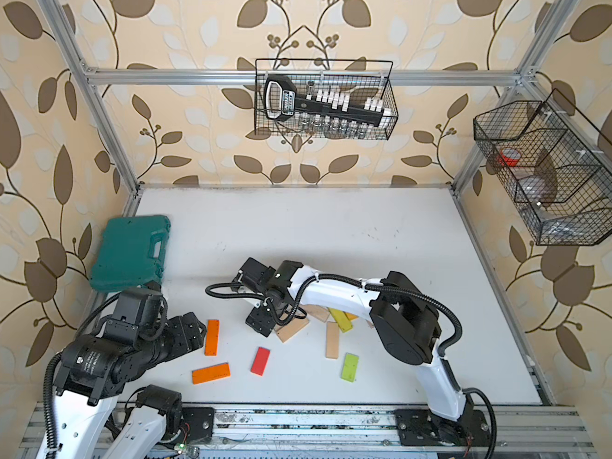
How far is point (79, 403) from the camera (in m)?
0.42
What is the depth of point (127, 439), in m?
0.58
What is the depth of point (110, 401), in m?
0.43
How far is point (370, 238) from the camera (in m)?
1.08
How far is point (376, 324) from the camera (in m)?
0.51
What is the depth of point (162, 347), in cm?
56.1
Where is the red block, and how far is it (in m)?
(259, 363), 0.839 m
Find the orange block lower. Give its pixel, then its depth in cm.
(222, 371), 83.2 cm
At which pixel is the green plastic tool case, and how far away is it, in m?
(131, 253), 1.001 m
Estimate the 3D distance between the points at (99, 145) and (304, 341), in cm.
86.2
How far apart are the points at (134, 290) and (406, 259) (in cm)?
81.1
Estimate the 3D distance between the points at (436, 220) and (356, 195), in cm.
27.6
